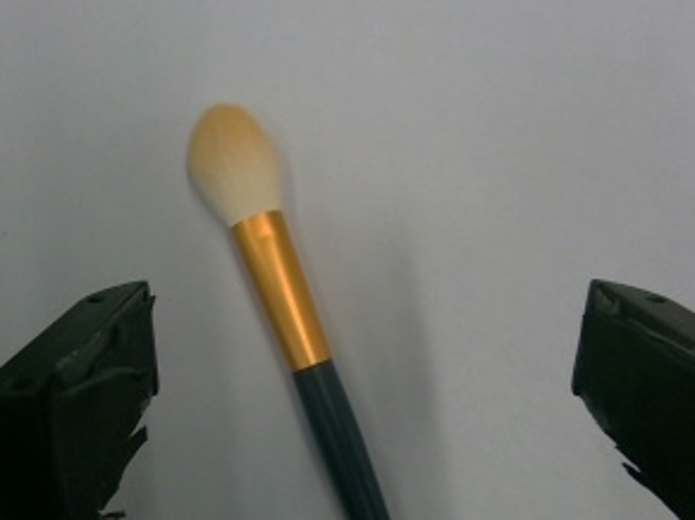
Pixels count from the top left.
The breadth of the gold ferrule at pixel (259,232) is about 13 mm.
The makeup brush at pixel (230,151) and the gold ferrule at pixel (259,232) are 27 mm apart.
